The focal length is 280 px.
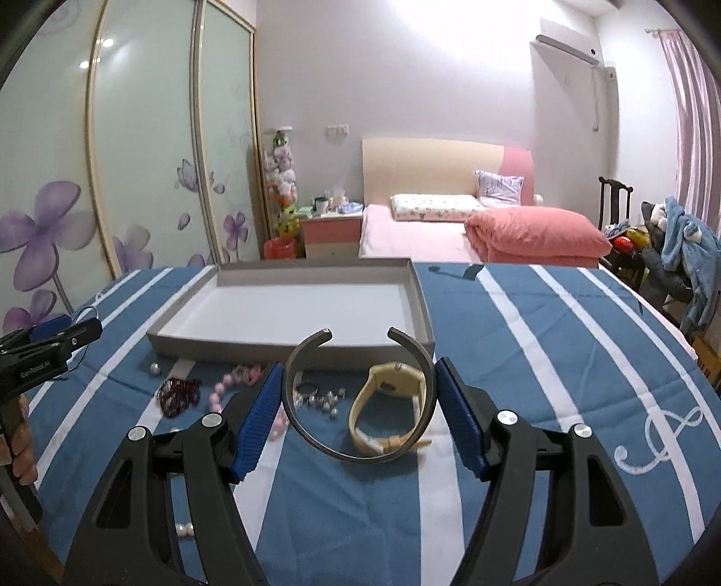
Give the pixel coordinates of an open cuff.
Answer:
(303, 433)

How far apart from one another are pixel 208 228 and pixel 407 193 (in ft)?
4.870

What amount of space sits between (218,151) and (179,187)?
1.526 ft

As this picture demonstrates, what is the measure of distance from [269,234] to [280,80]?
1.386m

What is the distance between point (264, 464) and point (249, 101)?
97.15 inches

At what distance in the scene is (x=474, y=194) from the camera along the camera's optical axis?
2.038 meters

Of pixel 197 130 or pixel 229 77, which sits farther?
pixel 229 77

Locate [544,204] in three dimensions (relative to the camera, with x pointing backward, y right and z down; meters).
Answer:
(-2.059, 1.684, -0.806)

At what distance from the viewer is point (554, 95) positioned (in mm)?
1565

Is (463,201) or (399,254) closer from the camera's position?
(399,254)

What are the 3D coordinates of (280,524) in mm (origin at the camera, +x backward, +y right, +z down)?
(-128, -52, 152)

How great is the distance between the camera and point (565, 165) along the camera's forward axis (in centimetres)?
186.1

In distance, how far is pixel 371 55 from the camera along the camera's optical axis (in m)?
1.623

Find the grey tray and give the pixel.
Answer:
[288, 351]

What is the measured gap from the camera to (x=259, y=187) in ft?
7.047

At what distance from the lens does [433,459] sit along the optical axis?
172 millimetres

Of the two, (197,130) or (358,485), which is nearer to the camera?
(358,485)

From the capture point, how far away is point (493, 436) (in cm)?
6.5

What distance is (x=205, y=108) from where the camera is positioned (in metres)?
1.219
